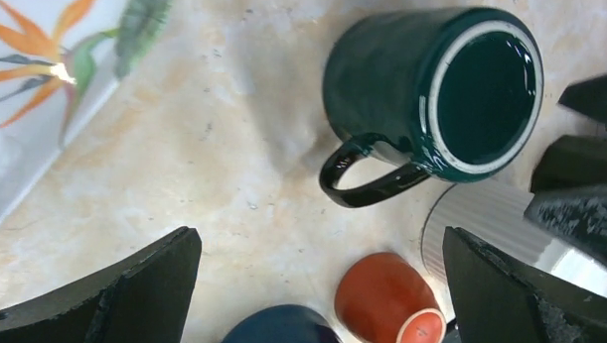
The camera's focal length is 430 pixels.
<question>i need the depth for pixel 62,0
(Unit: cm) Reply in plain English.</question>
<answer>Somewhere near 19.2 centimeters.</answer>
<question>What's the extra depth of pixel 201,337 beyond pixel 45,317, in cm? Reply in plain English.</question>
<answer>About 18.9 centimeters further away.</answer>
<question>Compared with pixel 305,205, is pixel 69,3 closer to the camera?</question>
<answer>Yes.</answer>
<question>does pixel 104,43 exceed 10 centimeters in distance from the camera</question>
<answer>Yes.</answer>
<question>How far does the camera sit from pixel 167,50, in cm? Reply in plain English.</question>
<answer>The camera is 21.7 centimeters from pixel 167,50.</answer>
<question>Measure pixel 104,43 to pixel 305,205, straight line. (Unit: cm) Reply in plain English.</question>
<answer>Roughly 14.0 centimeters.</answer>
